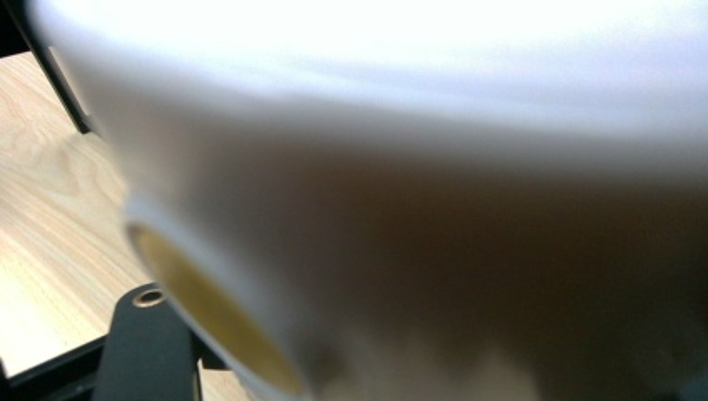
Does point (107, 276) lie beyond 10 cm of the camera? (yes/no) Yes.
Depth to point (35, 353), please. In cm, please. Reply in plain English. The range from the camera to point (35, 353) is 18.8 cm.
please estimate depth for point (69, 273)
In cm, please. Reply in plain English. The range from the camera to point (69, 273) is 22.4 cm.
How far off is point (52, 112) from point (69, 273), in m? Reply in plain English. Point (69, 273) and point (52, 112) are 0.208 m apart.
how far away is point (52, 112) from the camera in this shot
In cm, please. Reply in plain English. The camera sees point (52, 112) at a depth of 34.5 cm.
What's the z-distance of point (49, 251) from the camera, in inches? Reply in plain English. In camera coordinates, point (49, 251) has a depth of 9.2 in.
